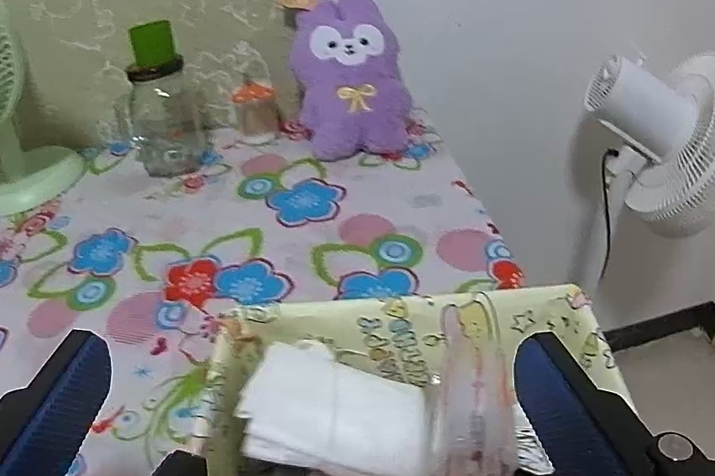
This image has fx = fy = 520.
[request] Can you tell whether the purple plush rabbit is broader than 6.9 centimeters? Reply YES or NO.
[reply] YES
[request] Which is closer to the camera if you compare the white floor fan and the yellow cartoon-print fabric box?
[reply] the yellow cartoon-print fabric box
